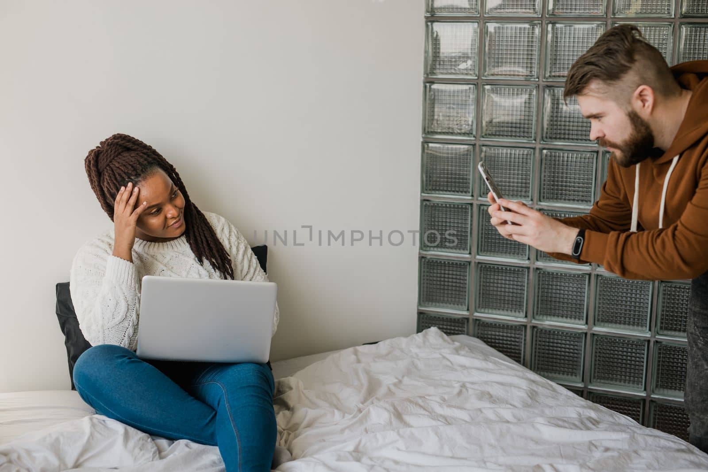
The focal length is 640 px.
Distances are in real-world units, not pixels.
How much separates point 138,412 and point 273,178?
990mm

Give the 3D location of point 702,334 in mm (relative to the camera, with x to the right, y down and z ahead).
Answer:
(829, 235, 1536)

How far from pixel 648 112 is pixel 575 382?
3.92 ft

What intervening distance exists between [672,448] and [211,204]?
1597mm

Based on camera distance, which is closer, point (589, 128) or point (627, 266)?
point (627, 266)

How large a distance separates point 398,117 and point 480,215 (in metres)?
0.45

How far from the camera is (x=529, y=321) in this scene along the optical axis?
7.56ft

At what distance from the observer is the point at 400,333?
2.47 m

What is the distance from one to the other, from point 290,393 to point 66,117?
116 cm

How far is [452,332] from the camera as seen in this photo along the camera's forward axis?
7.98ft

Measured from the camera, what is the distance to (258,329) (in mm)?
1663

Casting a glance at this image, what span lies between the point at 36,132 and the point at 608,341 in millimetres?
2046

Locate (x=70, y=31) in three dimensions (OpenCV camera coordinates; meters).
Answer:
(-0.91, -0.66, 2.07)

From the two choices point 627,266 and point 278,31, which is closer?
point 627,266

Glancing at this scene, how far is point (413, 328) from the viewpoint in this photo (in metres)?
2.46

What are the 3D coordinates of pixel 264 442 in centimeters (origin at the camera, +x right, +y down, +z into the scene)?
(-20, 47, 148)

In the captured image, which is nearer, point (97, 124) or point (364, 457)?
point (364, 457)

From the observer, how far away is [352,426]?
1668 mm

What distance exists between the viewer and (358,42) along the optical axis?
7.32 ft

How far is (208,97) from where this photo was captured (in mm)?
2211

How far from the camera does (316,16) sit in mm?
2209
